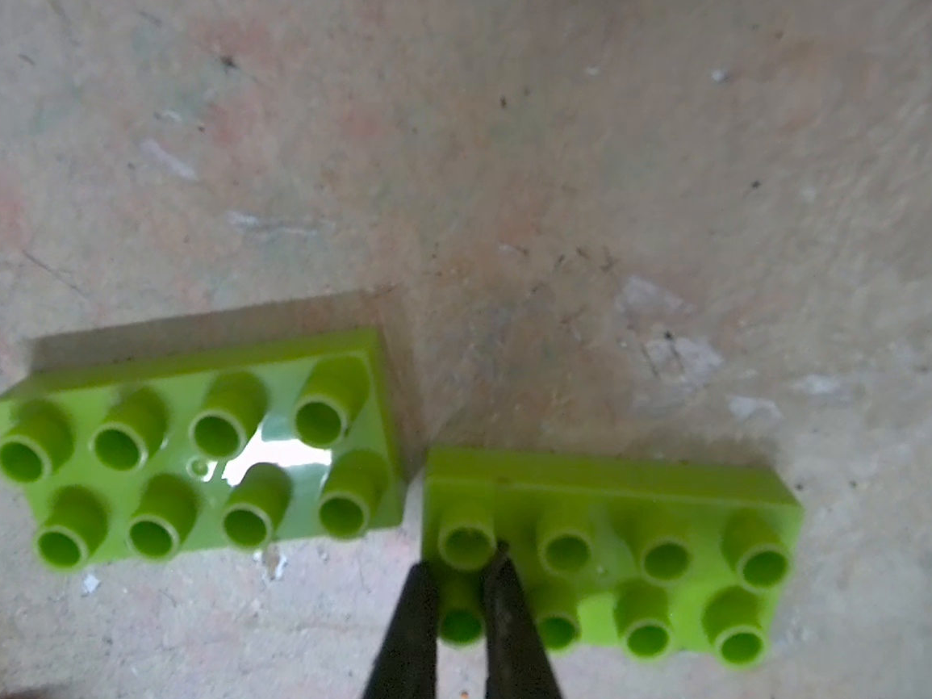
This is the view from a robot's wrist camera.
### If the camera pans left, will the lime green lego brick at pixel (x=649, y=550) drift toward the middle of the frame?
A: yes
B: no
B

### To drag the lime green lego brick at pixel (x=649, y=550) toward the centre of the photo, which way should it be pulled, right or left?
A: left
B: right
A

